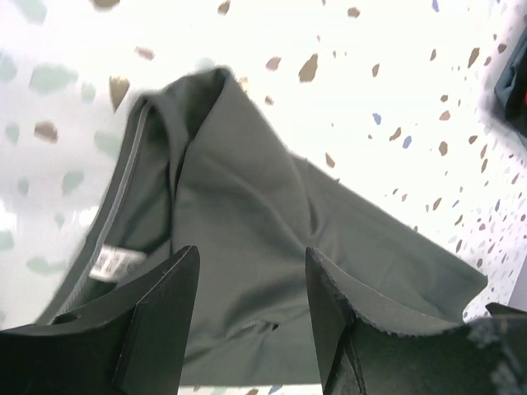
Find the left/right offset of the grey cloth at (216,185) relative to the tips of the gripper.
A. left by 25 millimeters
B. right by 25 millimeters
A
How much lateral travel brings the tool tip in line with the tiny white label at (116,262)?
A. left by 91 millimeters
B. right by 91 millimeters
A
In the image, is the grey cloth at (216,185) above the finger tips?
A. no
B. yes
B
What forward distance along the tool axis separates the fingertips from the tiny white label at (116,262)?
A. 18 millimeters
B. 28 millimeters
B
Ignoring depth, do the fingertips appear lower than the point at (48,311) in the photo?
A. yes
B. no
B
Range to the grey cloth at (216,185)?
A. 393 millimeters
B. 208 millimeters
B
